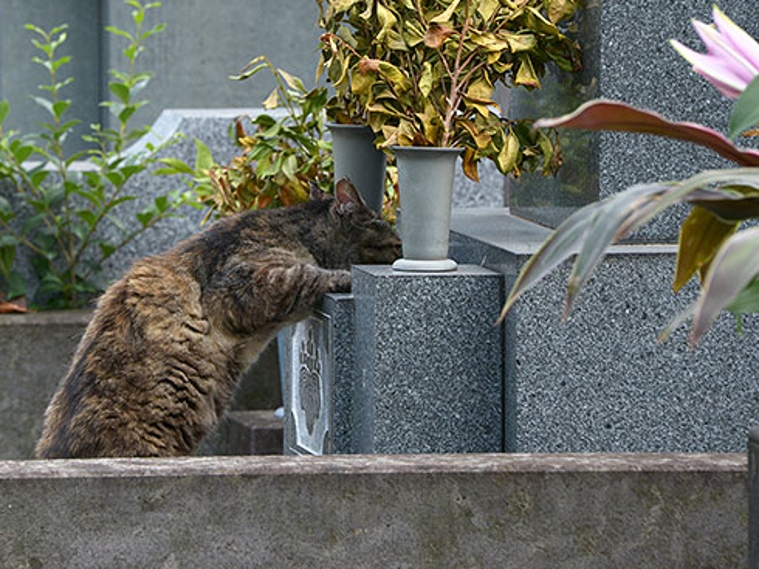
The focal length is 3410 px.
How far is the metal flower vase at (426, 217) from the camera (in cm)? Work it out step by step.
Opposite edges: (425, 147), (425, 272)
True size: about 28.7 cm
Size in the image = 272 - 147 = 125 px
Depth = focal length * true size / size in the image = 3410 * 28.7 / 125 = 782.9 cm
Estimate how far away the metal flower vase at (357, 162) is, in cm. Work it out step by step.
Opposite edges: (365, 125), (374, 211)
True size: about 22.5 cm
Size in the image = sqrt((374 - 365)^2 + (211 - 125)^2) = 86 px
Depth = focal length * true size / size in the image = 3410 * 22.5 / 86 = 892.2 cm
